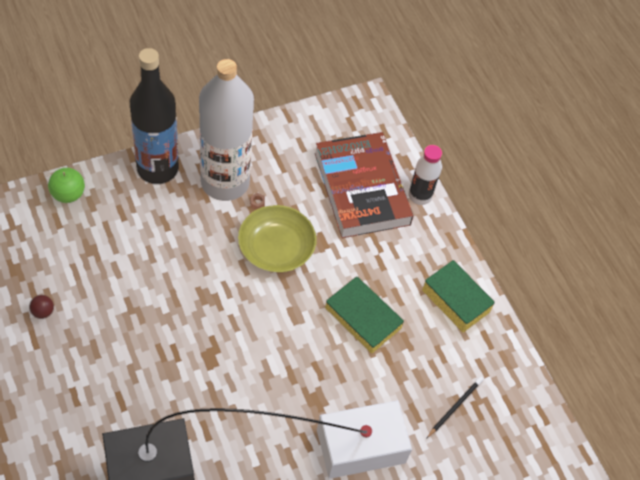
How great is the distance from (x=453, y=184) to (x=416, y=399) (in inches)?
58.19

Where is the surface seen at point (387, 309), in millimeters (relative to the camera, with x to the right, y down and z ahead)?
(112, 116, 1763)

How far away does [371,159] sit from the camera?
6.280ft

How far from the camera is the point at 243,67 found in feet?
10.74

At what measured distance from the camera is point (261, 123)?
1976mm

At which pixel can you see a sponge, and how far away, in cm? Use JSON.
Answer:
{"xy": [364, 314], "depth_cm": 175.4}

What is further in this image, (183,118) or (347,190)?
(183,118)

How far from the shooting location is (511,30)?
3450 mm

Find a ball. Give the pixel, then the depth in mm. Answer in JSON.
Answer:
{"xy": [41, 306], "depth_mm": 1700}

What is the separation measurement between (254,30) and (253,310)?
1.77 m

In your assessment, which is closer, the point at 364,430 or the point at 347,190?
the point at 364,430

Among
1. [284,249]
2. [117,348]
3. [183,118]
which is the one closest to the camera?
[117,348]

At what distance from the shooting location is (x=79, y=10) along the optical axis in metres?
3.34

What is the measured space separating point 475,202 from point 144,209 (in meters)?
1.44

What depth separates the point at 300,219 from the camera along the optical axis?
6.071 feet

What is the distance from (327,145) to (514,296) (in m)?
1.18

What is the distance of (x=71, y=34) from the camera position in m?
3.28

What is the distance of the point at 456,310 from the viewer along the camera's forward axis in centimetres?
176.2

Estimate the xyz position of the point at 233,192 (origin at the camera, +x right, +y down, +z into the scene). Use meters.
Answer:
(-0.152, -0.084, 1.862)
